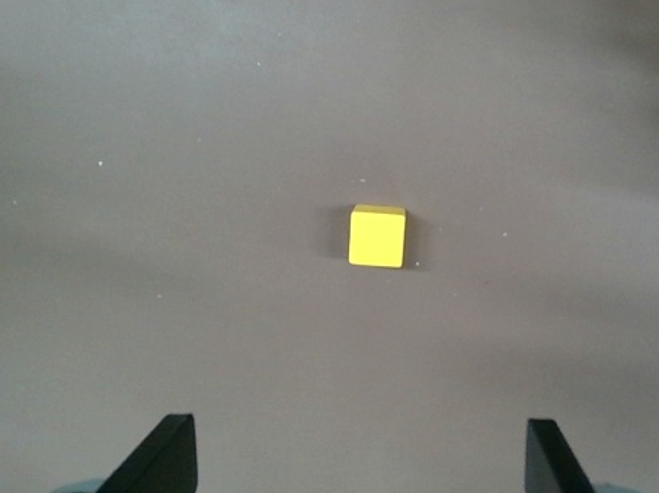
| depth at the block | 520 mm |
| the block grip opening | 54 mm |
